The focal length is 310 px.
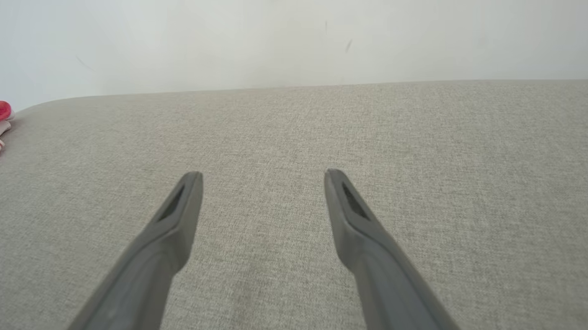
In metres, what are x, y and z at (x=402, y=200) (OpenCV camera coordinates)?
(0.060, 0.020, 0.173)

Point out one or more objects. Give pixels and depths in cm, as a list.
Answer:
- pale wall (275,0): 47.1 cm

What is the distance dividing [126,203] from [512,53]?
50.4 centimetres

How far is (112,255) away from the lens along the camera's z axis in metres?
0.171

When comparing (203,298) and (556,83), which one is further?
(556,83)

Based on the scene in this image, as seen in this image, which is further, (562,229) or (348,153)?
(348,153)

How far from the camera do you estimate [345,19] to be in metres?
0.460

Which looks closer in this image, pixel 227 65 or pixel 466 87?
pixel 466 87

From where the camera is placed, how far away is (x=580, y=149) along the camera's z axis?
0.614 ft

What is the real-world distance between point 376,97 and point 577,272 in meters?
0.204

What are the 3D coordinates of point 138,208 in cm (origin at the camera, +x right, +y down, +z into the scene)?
(-10.5, 2.9, 19.9)

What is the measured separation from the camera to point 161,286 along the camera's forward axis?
73mm

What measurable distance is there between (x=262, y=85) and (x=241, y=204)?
15.78 inches

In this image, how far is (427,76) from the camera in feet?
1.550

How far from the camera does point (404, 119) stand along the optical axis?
24.7 centimetres

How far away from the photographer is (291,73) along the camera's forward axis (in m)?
0.526

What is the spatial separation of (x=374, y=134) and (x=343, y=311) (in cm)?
14.1

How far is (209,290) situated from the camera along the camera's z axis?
146mm
